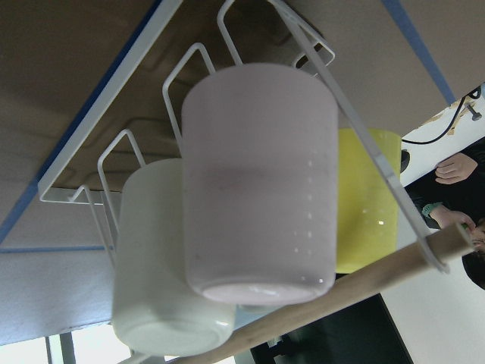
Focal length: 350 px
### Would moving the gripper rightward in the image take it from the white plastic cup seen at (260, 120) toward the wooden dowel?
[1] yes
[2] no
[1] yes

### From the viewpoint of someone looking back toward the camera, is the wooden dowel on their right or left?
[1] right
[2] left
[2] left

